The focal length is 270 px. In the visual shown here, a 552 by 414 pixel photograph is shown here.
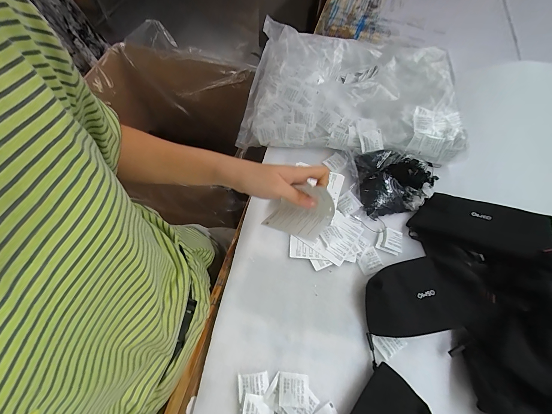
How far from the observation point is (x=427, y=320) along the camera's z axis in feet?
1.29

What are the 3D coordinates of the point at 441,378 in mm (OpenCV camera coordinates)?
(239, 247, 385)

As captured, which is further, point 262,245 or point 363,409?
point 262,245

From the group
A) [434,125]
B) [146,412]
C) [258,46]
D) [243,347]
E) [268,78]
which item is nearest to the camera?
[146,412]

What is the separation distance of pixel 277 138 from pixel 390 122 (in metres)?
0.23

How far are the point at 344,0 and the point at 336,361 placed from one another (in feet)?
3.63

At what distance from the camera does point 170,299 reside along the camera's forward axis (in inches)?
12.09

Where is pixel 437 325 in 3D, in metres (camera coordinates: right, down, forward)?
(0.236, 0.173, 0.390)

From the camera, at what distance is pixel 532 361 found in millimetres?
349

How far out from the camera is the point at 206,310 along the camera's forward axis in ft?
1.24

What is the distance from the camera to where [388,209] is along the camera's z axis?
50.4cm

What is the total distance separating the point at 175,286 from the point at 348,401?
277 mm

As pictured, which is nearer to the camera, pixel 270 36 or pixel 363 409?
pixel 363 409

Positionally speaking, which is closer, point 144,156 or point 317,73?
point 144,156

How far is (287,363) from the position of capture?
1.240 ft

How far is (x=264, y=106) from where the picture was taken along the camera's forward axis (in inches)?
22.44

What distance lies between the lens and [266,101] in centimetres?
57.4

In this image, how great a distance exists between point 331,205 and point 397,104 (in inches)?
14.08

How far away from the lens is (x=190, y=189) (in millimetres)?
714

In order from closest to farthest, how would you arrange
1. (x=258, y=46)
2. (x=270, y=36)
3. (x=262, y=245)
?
(x=262, y=245), (x=270, y=36), (x=258, y=46)

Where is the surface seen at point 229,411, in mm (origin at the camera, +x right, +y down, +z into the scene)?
(-60, 265, 344)

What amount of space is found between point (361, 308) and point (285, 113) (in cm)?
39.4

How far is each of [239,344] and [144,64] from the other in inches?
41.53
